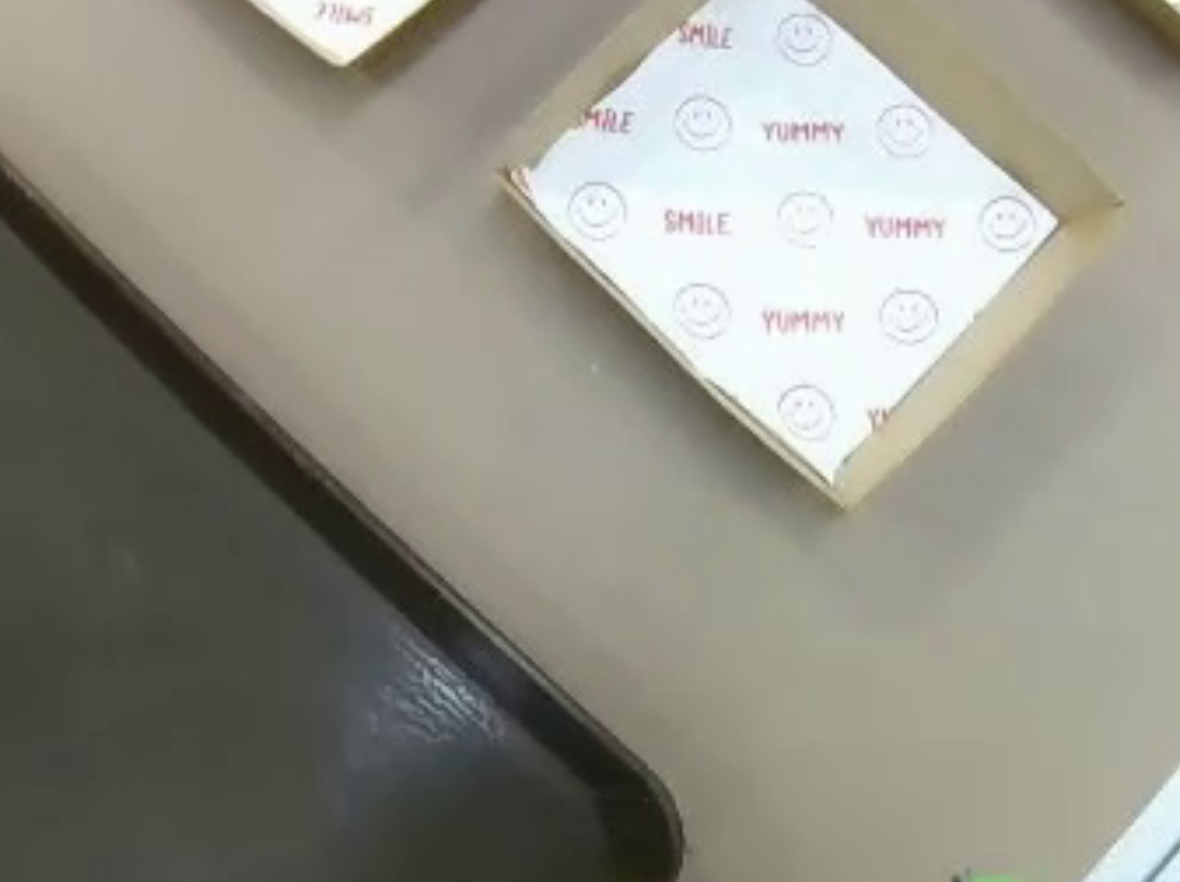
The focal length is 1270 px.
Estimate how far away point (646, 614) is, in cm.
38.1
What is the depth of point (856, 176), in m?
0.385
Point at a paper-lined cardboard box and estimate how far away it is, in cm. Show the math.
Location: (782, 166)
Edge pixels: (632, 14), (989, 371)
Apparent size = √((989 − 632)² + (371 − 14)²) = 505 px
Real size ≈ 15.9 cm
Depth = focal length × real size ÷ apparent size = 1270 × 15.9 ÷ 505 = 40.0 cm
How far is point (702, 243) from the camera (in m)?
0.383
